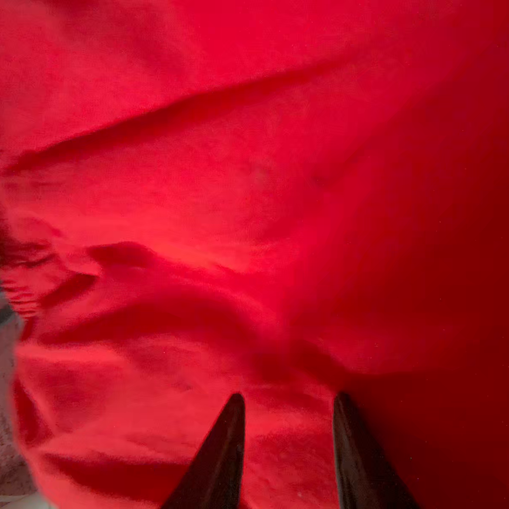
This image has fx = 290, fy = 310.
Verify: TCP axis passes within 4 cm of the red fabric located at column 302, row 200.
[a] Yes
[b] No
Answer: [b] No
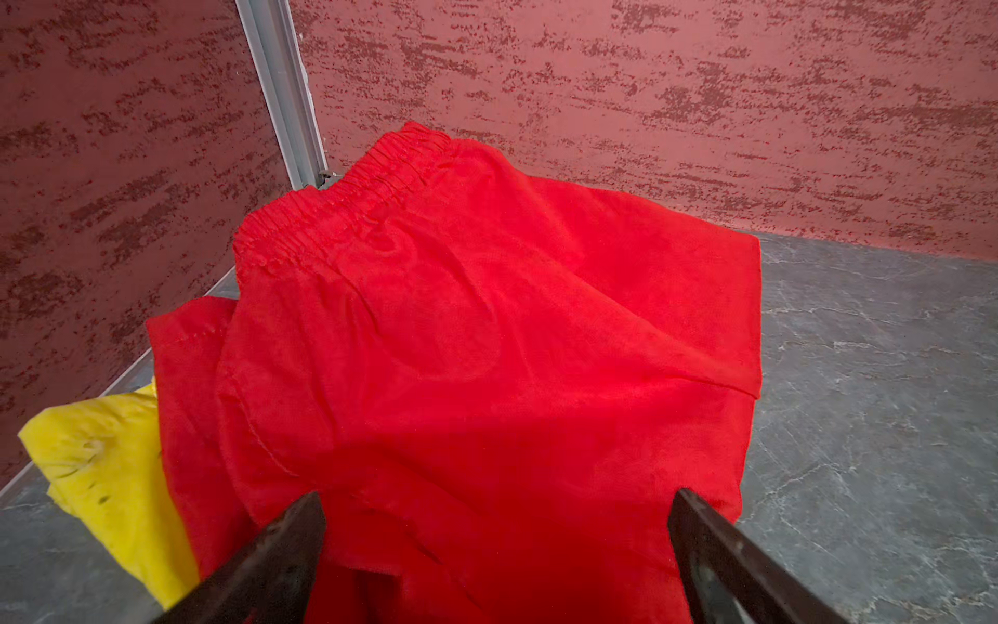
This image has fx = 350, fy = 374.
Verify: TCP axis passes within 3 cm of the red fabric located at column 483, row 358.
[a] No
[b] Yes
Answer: [b] Yes
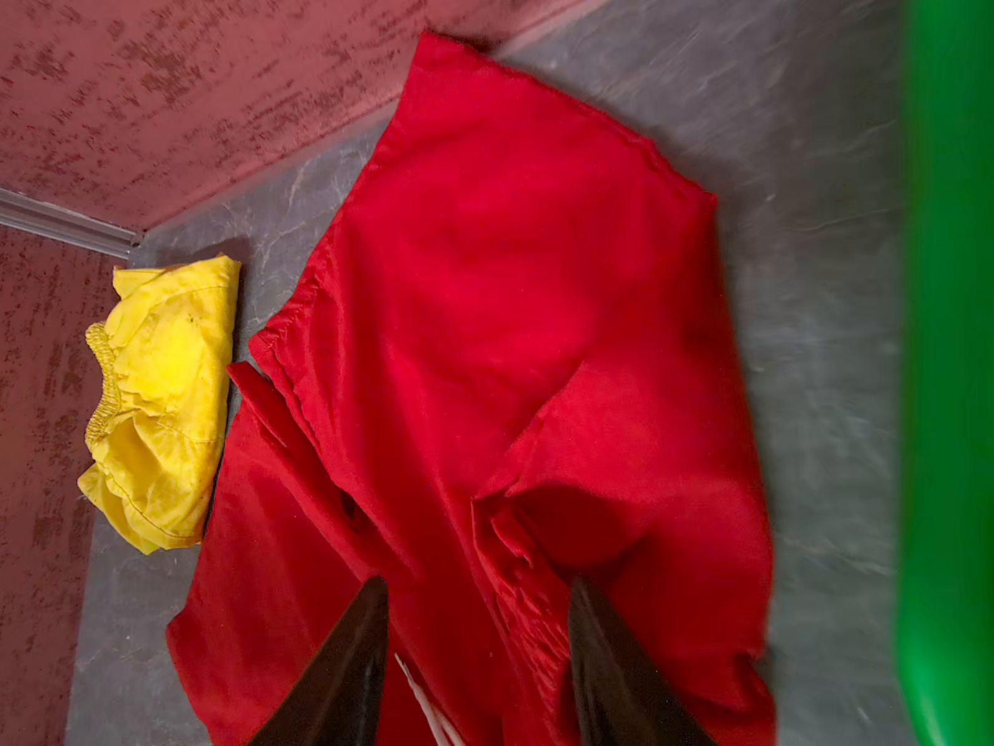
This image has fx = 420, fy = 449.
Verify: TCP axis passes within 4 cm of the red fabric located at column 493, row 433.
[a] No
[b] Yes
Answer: [a] No
